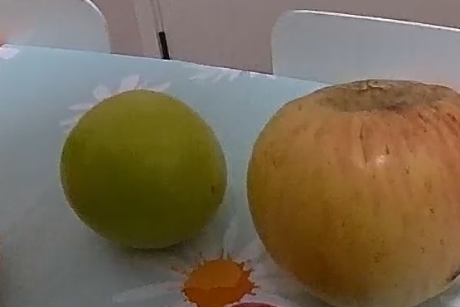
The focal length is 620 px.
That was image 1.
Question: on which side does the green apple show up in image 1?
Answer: Left

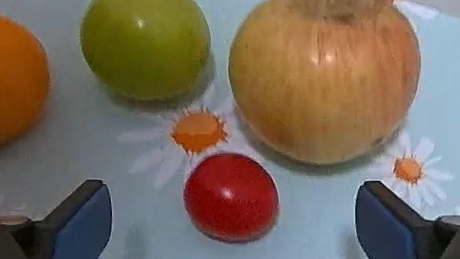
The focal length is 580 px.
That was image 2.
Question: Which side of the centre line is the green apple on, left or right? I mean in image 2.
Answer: Left

